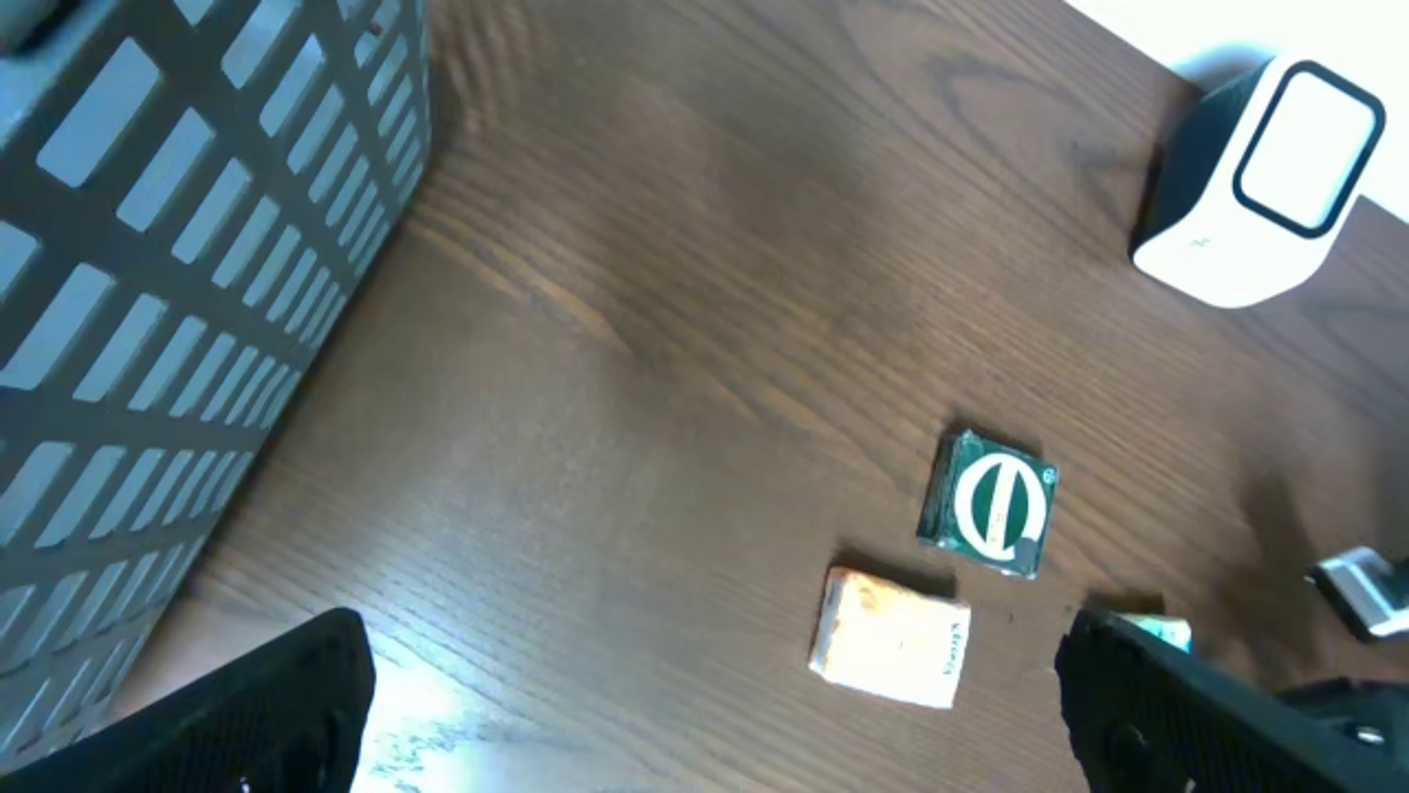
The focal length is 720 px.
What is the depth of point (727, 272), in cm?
39.0
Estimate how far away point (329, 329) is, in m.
0.321
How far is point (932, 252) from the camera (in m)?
0.421
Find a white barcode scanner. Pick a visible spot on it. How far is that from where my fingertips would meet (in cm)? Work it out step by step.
Where the fingertips would meet: pixel (703, 651), depth ≈ 9.5 cm
White barcode scanner: pixel (1273, 142), depth ≈ 39.5 cm
Forward = object depth - fingertip depth = 39.5 - 9.5 = 30.0 cm
Right of the fingertips ≈ 31.5 cm
Down from the fingertips ≈ -17.7 cm
Distance = sqrt(forward^2 + right^2 + down^2) = sqrt(30.0^2 + 31.5^2 + (-17.7)^2) = 47.0 cm
